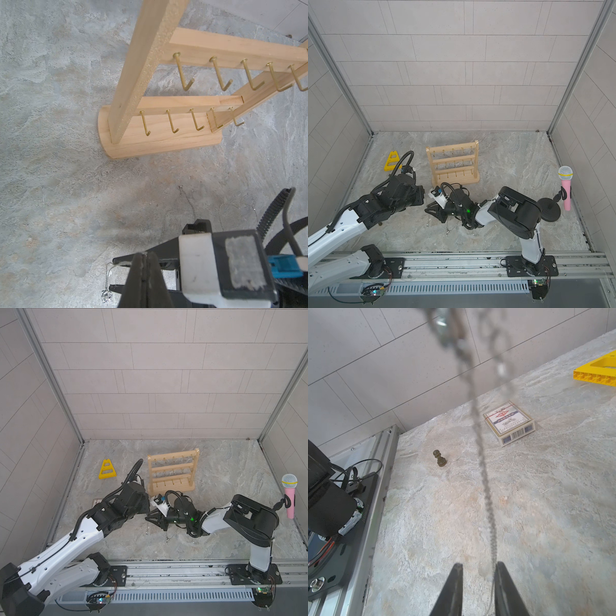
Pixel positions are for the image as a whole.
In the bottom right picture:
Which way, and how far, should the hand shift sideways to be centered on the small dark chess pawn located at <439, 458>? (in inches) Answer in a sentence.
The horizontal offset in the image from the tool tip to the small dark chess pawn located at <439, 458> is 2.8 inches to the left.
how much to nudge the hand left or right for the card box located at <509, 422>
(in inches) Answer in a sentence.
The off-center distance of the card box located at <509, 422> from the gripper centerline is 2.0 inches to the right.
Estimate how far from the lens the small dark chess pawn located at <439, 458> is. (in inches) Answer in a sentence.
From the lens, the small dark chess pawn located at <439, 458> is about 12.0 inches away.
